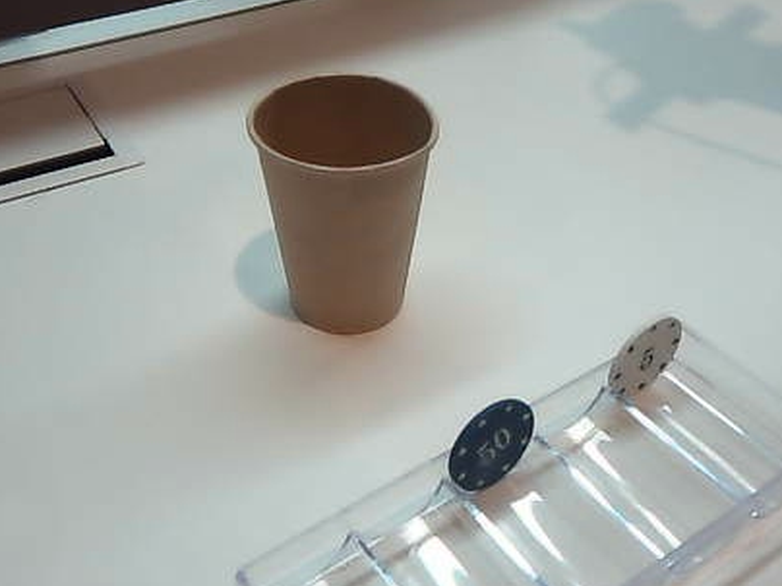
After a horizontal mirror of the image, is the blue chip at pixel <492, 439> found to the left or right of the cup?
left
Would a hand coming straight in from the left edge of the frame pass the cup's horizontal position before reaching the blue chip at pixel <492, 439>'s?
yes
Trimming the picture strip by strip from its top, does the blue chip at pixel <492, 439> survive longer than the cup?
yes
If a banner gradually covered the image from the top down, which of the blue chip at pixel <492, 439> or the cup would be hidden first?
the cup
